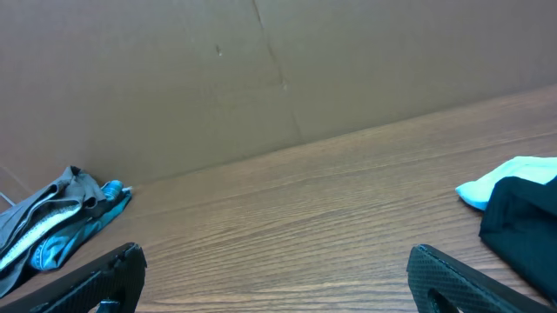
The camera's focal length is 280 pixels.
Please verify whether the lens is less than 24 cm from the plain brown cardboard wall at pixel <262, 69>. no
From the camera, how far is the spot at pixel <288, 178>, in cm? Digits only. 53.2
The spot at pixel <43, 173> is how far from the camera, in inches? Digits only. 31.0
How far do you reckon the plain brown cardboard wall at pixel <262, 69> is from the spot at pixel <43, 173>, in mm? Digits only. 698
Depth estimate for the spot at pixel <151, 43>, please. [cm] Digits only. 58.1
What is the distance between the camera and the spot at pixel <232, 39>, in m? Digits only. 0.562
